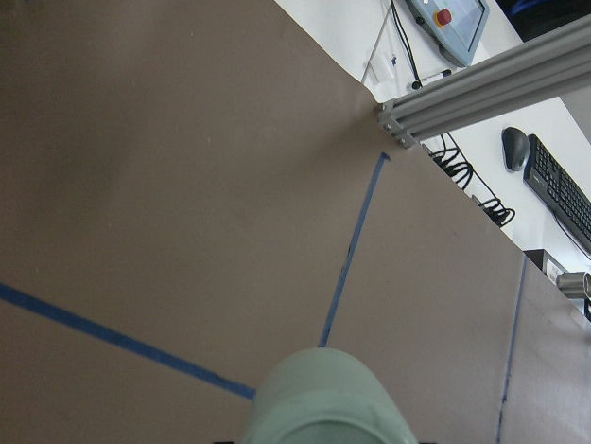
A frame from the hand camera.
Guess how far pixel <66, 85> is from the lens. 35.4 centimetres
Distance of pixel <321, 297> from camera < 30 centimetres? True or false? False
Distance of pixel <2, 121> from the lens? 32.3 centimetres
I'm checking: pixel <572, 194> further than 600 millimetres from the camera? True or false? True
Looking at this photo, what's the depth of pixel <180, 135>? 40.8 centimetres
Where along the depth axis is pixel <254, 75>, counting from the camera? 47.3 centimetres
